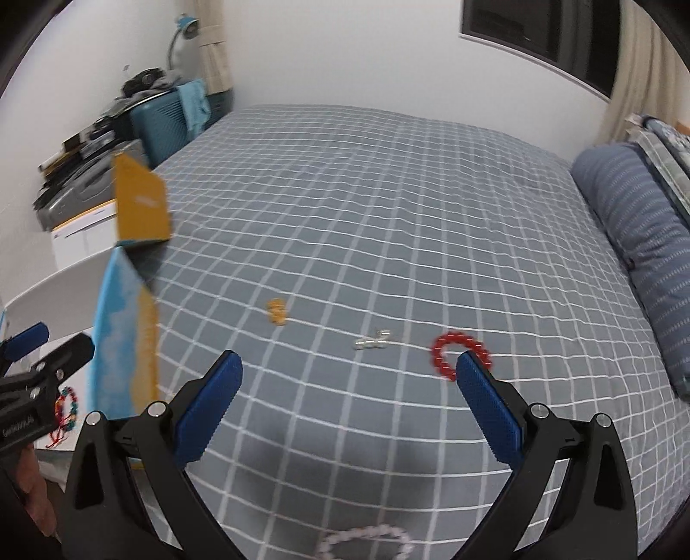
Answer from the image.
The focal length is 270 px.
Along the camera's viewing axis, the point at (550, 158) is seventy-four centimetres out.
Between the point at (130, 243) and the point at (328, 484), the one that comes first in depth is the point at (328, 484).
Relative to the camera, the point at (272, 337) sits at a depth of thirty centimetres.
In this image, the depth of the point at (482, 350) is roughly twenty-nine centimetres.
The distance from the camera to the point at (160, 407) is six centimetres.
